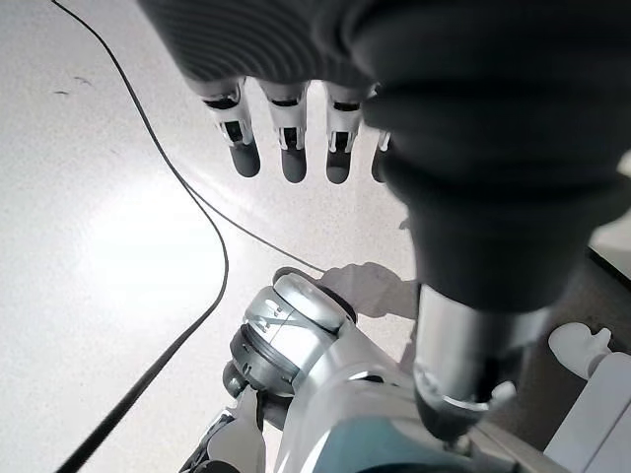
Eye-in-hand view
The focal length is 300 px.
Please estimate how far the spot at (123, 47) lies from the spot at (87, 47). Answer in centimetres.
7.9 centimetres

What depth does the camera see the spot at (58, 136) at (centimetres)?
64.4 centimetres

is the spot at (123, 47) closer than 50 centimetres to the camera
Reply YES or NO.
NO

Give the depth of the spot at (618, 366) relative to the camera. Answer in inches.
20.6 inches

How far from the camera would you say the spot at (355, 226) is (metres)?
0.648 metres

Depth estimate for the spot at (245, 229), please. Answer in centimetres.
63.9 centimetres

